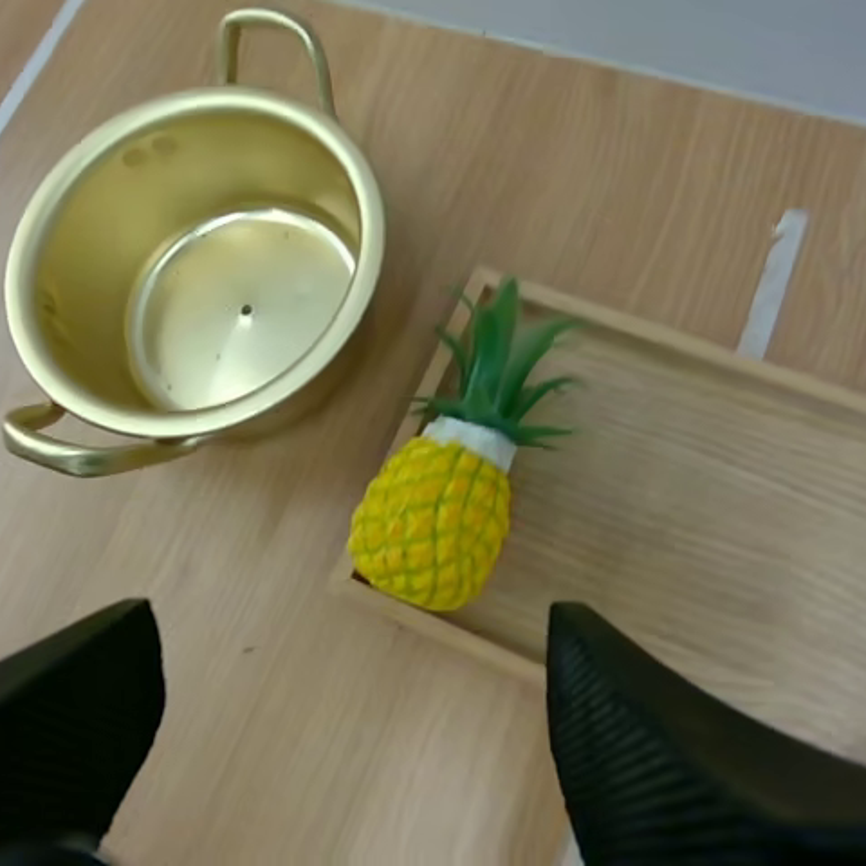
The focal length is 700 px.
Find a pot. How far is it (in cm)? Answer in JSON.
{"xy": [193, 266], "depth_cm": 36.7}
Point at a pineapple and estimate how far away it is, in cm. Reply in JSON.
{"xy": [430, 522], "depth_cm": 25.0}
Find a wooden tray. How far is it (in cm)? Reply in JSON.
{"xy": [791, 533], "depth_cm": 28.8}
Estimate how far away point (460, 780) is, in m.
0.29
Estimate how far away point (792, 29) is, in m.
0.35
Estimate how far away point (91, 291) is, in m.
0.33
